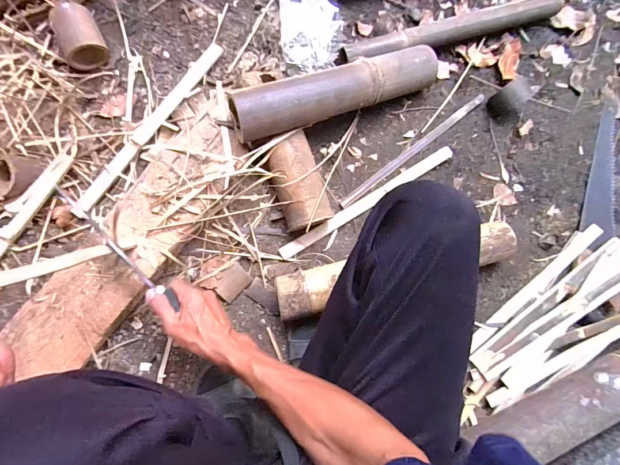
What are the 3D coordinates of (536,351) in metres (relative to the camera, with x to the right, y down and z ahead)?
(0.427, 0.225, 0.656)

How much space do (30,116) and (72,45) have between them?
14.2 centimetres

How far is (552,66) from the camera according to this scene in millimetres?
772

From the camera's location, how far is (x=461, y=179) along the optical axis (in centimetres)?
71.6

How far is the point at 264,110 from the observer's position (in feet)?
1.789

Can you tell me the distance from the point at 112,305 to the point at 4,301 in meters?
0.196

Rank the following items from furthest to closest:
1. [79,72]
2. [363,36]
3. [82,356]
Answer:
[363,36] → [79,72] → [82,356]

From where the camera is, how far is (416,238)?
34.7 cm

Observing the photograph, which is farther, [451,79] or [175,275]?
[451,79]

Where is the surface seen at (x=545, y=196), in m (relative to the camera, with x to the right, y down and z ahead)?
(0.500, -0.077, 0.738)

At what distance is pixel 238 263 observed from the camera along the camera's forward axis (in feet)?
2.078

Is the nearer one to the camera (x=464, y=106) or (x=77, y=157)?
(x=77, y=157)

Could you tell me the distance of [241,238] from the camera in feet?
2.058

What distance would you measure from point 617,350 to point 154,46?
1.024m

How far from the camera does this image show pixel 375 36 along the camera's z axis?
692 mm

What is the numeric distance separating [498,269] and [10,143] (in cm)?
91.6

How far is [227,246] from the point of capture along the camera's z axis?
2.060 ft

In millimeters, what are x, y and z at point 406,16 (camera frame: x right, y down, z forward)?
(202, -452, 734)

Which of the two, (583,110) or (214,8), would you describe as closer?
(214,8)

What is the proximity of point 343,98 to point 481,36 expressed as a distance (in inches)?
14.94

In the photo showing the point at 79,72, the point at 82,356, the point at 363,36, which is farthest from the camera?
the point at 363,36

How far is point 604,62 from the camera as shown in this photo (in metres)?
0.783

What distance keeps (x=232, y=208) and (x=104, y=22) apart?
428 mm
